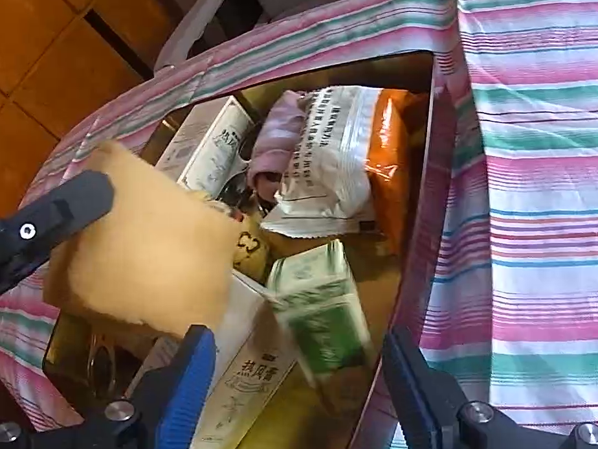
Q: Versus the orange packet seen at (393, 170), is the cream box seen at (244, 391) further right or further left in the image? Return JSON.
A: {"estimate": "left"}
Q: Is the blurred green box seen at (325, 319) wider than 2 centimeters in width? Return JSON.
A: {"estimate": true}
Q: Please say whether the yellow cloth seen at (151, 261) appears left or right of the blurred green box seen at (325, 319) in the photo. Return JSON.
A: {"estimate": "left"}
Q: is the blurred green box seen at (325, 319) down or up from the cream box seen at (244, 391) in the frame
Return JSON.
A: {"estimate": "up"}
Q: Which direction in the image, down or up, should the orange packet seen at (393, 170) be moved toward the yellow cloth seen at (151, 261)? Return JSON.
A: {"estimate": "down"}
